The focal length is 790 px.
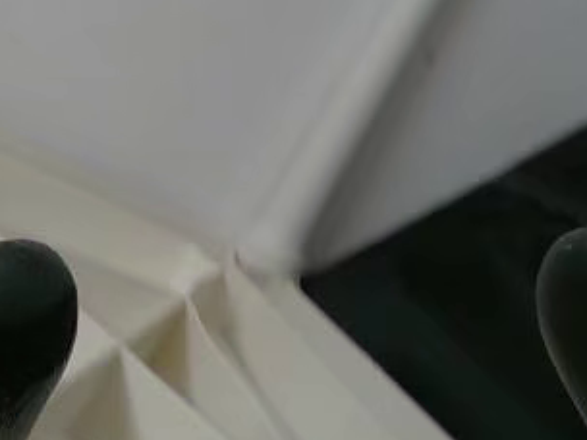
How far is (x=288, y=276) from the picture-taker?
1.723 ft

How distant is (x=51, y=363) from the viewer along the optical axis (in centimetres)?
8.9

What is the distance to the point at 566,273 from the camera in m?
0.097

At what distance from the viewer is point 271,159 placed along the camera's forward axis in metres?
0.507
